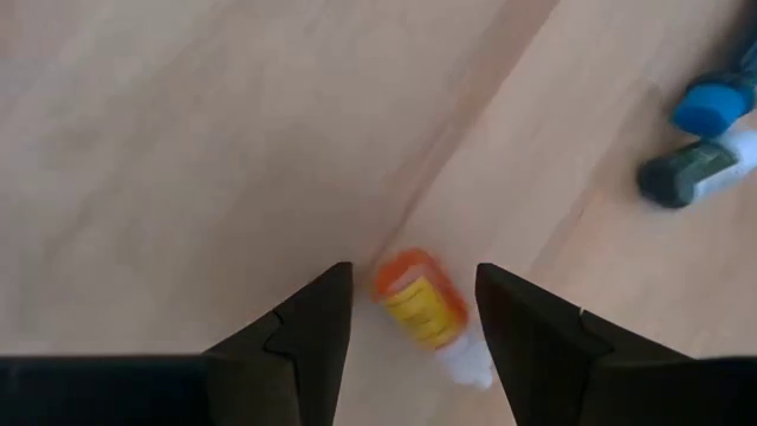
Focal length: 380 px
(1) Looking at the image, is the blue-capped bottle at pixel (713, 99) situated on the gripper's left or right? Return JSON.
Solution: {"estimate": "right"}
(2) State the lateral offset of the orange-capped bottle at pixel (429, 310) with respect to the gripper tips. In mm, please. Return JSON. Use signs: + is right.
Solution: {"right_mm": 2}
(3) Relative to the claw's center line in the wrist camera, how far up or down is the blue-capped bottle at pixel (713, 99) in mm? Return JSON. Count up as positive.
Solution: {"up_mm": 49}
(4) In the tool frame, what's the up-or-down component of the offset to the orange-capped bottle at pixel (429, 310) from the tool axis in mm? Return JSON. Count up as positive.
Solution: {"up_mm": -1}
